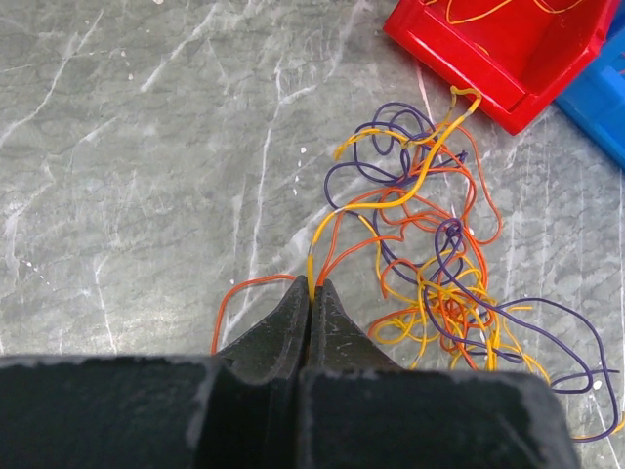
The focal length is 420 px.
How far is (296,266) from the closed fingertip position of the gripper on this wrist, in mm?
105

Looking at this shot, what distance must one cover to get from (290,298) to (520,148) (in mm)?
277

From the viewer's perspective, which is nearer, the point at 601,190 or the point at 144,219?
the point at 144,219

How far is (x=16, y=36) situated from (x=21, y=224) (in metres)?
0.11

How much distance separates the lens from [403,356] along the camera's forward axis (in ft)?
0.84

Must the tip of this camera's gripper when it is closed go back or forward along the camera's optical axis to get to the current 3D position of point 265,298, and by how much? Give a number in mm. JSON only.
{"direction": "forward", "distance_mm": 96}

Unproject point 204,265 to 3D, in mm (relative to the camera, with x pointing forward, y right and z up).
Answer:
(241, -60, -17)

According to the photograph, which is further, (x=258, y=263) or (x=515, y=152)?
(x=515, y=152)

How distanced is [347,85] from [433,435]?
290 millimetres

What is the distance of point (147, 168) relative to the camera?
24.6 centimetres

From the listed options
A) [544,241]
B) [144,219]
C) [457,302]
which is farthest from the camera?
[544,241]

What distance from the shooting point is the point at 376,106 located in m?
0.30

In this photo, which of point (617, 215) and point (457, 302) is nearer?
point (457, 302)

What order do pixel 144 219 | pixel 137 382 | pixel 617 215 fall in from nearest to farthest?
pixel 137 382, pixel 144 219, pixel 617 215

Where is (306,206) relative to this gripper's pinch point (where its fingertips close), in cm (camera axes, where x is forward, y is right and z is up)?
(11.6, -0.5, 3.6)

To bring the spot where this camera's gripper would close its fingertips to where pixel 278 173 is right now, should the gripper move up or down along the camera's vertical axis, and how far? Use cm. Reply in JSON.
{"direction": "up", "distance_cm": 5.6}

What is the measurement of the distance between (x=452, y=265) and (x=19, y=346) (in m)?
0.25

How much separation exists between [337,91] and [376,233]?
10.3 cm

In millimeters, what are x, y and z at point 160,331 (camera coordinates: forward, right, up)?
(227, -80, -52)

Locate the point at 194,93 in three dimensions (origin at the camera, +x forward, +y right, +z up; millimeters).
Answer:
(265, -72, 87)

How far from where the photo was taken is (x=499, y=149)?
0.32 m

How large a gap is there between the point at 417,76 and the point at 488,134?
0.07 meters

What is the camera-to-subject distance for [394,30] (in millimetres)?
280

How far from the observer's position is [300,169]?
0.886ft

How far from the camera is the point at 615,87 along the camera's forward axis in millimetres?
285

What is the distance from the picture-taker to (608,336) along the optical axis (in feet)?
0.98

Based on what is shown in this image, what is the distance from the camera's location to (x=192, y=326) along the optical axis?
232 mm
